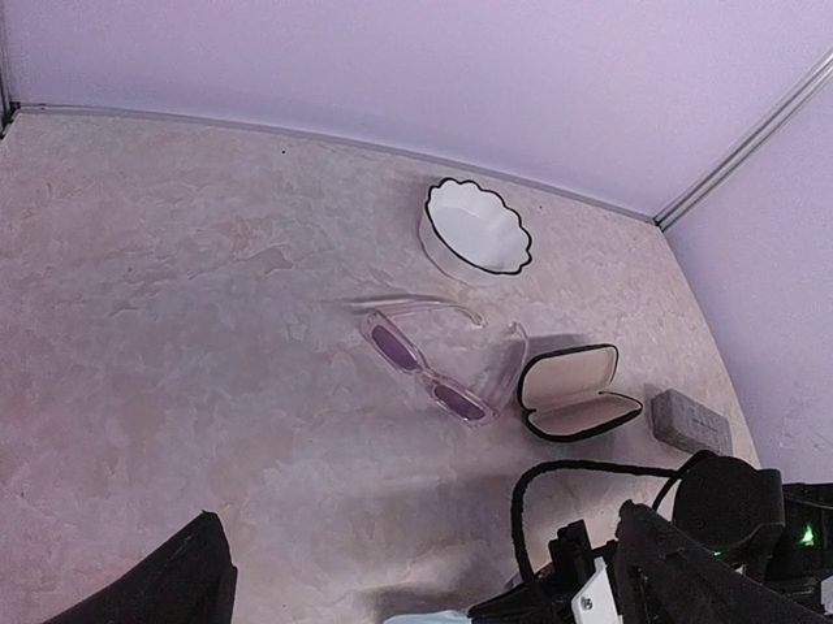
The remaining forward travel before the fingers are even with the case is 329 millimetres.
The left/right gap between the gripper fingers and the case measures 167 millimetres to the right.
